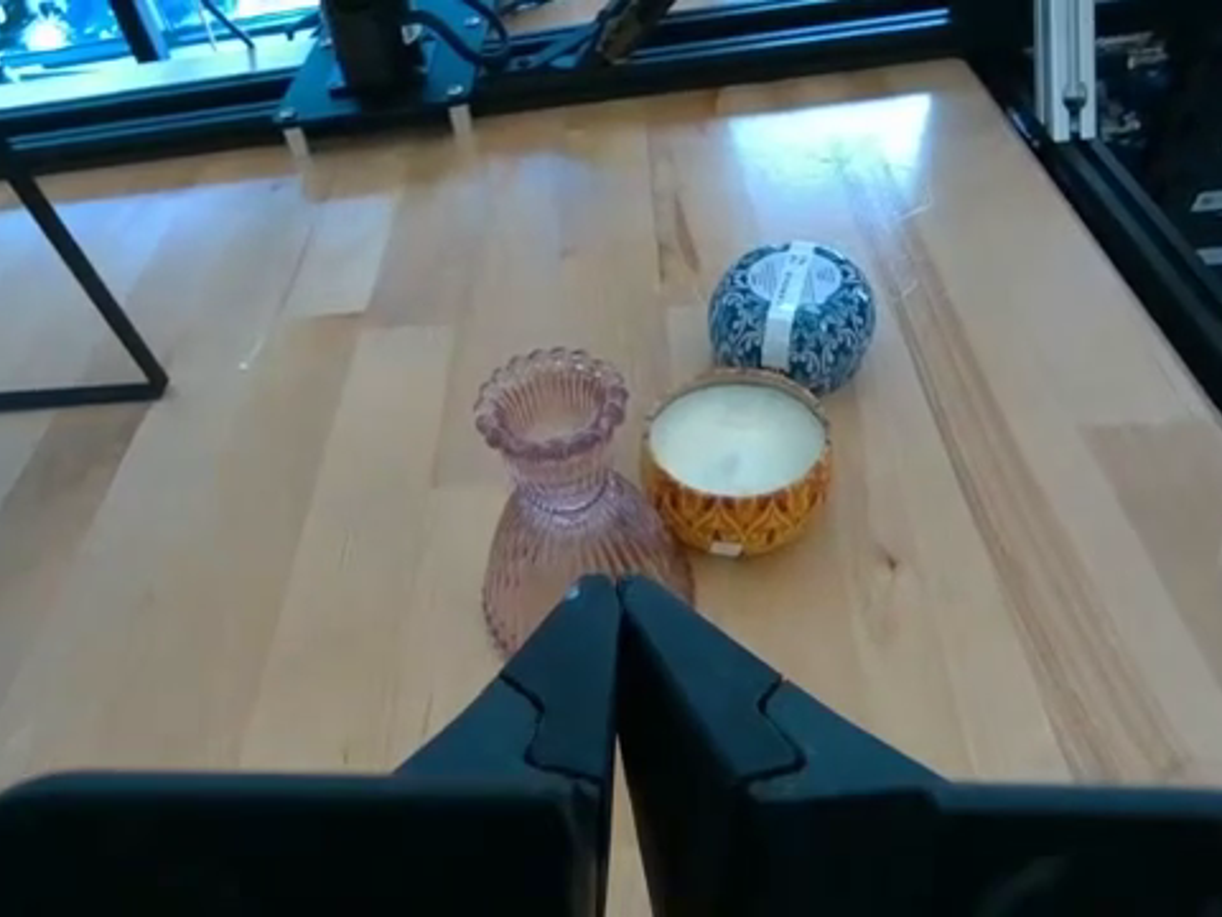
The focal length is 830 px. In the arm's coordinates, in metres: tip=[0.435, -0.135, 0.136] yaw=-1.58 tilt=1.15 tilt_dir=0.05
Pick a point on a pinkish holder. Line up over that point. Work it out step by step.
Pinkish holder: pixel (551, 497)
Spot straight below the gripper: below the image
Error right in the image ≈ -0.014 m
Error up in the image ≈ 0.087 m
Image right, in the arm's axes = (cos(yaw), sin(yaw)) = (cos(-1.58), sin(-1.58)) = (-0.009, -1.000)
Image up, in the arm's axes = (-sin(yaw), cos(yaw)) = (1.000, -0.009)
Move = error right · image right + error up · image up = -0.014 · (-0.009, -1.000) + 0.087 · (1.000, -0.009) = (0.087, 0.013) m
Goal = tip + move = (0.435, -0.135) + (0.087, 0.013) = (0.522, -0.122) m
Distance to move = √(0.087² + 0.013²) = 0.088 m
Lined up to begin with (within 0.02 m)? 0.088 ≥ 0.02, so no
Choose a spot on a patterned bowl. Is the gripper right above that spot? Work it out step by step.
Patterned bowl: pixel (734, 469)
Spot straight below the gripper: below the image
Error right in the image ≈ 0.041 m
Error up in the image ≈ 0.119 m
Image right, in the arm's axes = (cos(yaw), sin(yaw)) = (cos(-1.58), sin(-1.58)) = (-0.009, -1.000)
Image up, in the arm's axes = (-sin(yaw), cos(yaw)) = (1.000, -0.009)
Move = error right · image right + error up · image up = 0.041 · (-0.009, -1.000) + 0.119 · (1.000, -0.009) = (0.119, -0.042) m
Goal = tip + move = (0.435, -0.135) + (0.119, -0.042) = (0.554, -0.177) m
Distance to move = √(0.119² + (-0.042)²) = 0.126 m
Lined up (within 0.02 m)? 0.126 ≥ 0.02, so no
